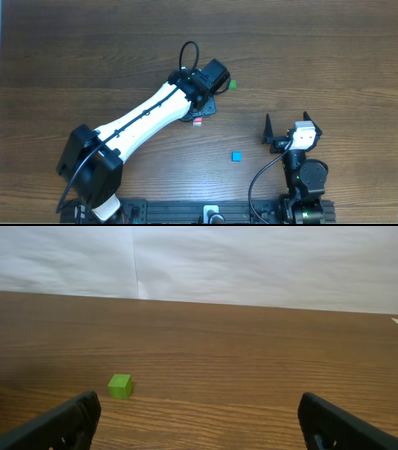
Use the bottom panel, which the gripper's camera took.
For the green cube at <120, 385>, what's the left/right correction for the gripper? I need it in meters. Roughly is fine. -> Left: 0.12 m.
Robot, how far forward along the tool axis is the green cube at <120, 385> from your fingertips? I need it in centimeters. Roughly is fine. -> 16 cm.
